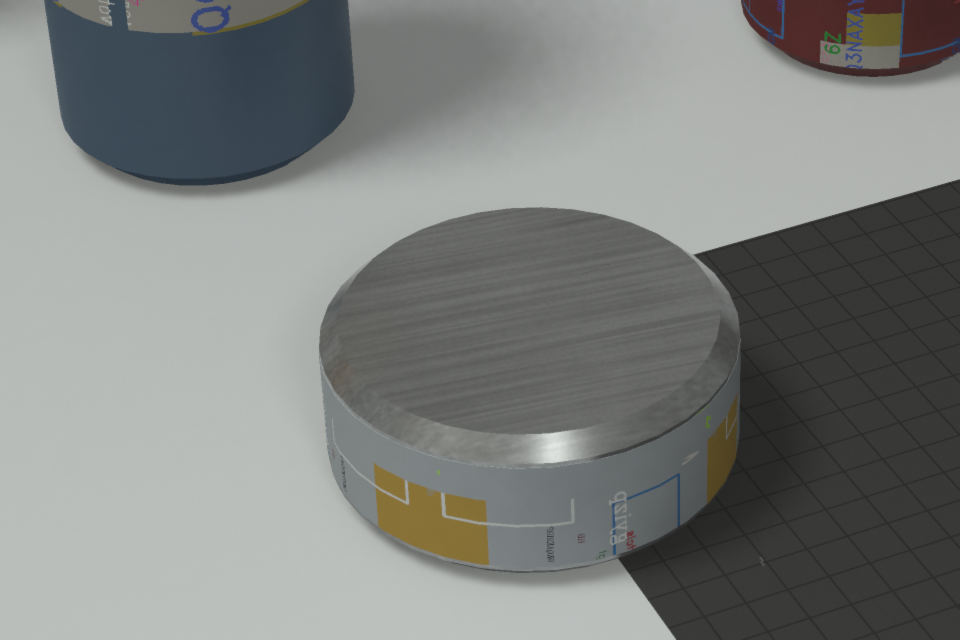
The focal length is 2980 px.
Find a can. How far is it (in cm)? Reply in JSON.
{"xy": [531, 389], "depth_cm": 57.9}
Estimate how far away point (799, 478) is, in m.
0.609
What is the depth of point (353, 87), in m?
0.722
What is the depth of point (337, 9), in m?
0.698
